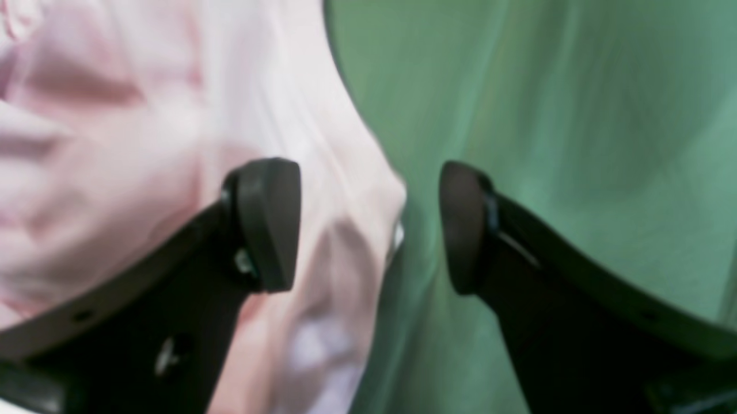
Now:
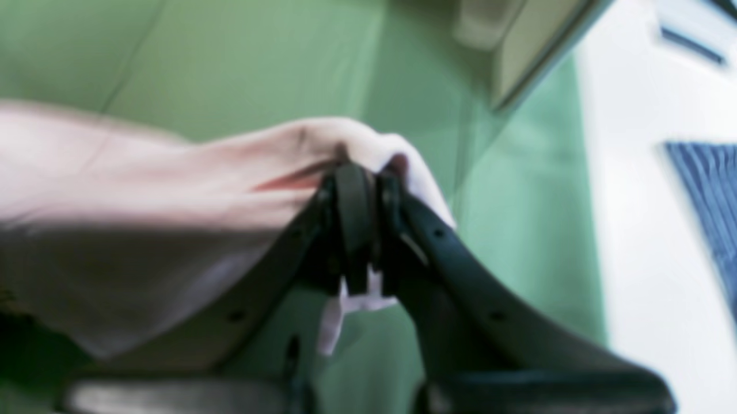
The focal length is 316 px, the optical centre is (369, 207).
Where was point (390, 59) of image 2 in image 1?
out of view
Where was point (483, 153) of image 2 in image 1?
out of view
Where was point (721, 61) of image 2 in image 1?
out of view
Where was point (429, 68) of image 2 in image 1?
out of view
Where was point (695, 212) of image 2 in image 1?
out of view
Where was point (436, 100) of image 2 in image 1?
out of view
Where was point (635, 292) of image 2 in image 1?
out of view
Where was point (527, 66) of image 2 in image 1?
out of view
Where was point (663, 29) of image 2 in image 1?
out of view
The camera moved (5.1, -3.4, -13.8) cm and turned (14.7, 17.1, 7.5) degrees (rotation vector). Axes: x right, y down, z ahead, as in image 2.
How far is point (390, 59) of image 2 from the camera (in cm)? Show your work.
Match in image 1: out of view, so can't triangulate
Depth ≈ 39.1 cm
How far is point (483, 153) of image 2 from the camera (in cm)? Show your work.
Match in image 1: out of view, so can't triangulate
Depth ≈ 37.1 cm
